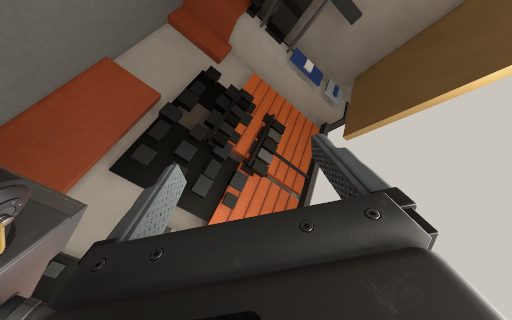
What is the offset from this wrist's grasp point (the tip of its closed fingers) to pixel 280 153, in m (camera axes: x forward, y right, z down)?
(2.812, 0.412, -0.107)

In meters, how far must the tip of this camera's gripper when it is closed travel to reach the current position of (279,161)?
2.775

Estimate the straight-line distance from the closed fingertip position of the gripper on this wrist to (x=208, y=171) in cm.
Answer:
218.2

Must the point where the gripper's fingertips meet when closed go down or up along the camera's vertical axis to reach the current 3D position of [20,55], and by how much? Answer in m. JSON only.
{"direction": "up", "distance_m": 0.806}

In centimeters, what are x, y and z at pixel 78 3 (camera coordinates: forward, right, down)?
(152.7, -150.3, -132.6)

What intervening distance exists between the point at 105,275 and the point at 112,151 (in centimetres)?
251.4

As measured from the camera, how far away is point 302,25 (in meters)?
3.295

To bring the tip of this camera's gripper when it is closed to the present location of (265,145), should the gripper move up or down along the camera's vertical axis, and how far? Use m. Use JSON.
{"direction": "up", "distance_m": 0.210}

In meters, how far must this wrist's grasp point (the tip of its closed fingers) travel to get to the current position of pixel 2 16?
2.146

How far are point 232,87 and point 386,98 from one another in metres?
2.243

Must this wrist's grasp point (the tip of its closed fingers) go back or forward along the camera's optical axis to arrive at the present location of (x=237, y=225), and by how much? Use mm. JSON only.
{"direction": "back", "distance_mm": 89}

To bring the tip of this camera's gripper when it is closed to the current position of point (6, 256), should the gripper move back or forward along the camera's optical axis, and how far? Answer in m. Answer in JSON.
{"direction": "forward", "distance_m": 0.118}

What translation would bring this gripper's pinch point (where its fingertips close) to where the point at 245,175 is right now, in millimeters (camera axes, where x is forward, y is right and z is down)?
(2337, -136, 214)

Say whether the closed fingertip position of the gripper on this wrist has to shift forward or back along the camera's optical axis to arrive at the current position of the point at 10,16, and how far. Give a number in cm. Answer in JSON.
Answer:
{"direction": "forward", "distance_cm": 105.4}

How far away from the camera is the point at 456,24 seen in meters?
2.276

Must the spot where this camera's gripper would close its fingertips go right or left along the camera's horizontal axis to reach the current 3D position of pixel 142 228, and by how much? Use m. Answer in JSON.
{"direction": "left", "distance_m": 0.052}

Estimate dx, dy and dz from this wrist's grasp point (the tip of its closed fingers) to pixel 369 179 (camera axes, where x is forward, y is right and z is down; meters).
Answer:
(-0.066, 0.064, 0.009)

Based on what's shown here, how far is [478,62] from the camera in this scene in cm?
177.3

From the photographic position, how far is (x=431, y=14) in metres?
2.589

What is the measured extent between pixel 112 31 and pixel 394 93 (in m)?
3.576
